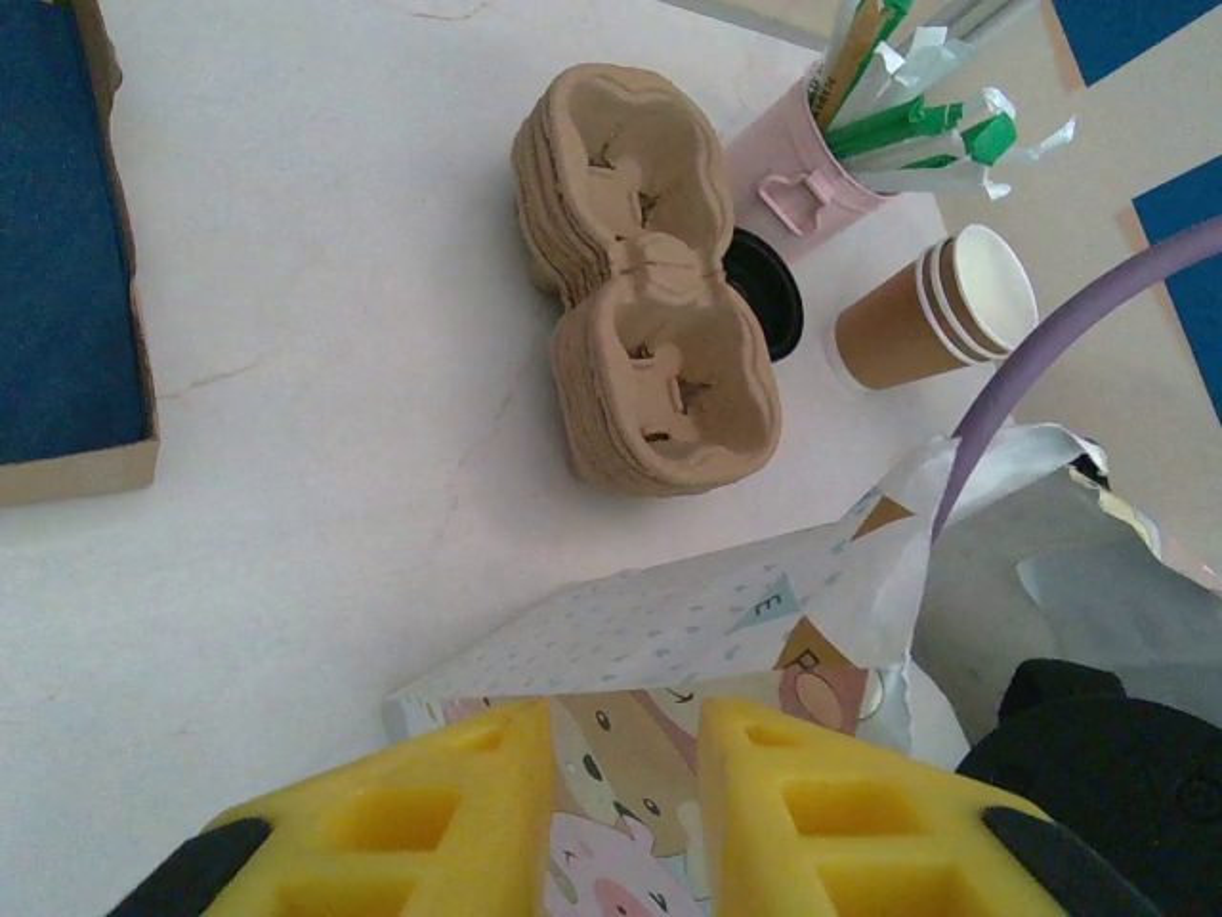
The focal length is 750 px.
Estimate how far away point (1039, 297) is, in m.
0.717
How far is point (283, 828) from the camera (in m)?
0.062
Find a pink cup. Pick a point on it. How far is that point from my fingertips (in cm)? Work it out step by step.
Where the fingertips would meet: at (624, 737), depth ≈ 9.4 cm
Pink cup: at (795, 195), depth ≈ 44.2 cm
Forward = object depth - fingertip depth = 44.2 - 9.4 = 34.8 cm
Right of the fingertips ≈ 10.7 cm
Down from the fingertips ≈ -18.9 cm
Distance = √(forward² + right² + down²) = √(34.8² + 10.7² + (-18.9)²) = 41.0 cm
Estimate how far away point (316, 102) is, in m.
0.378
